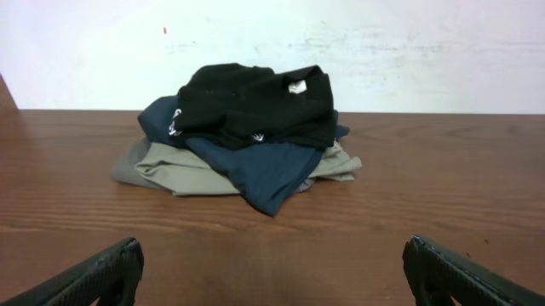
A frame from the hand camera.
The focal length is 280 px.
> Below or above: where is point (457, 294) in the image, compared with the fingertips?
Below
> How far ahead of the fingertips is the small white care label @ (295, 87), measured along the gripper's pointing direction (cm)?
35.2 centimeters
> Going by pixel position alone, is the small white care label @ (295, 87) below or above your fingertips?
Above
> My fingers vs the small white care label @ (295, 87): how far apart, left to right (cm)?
Right: 3.2 centimeters
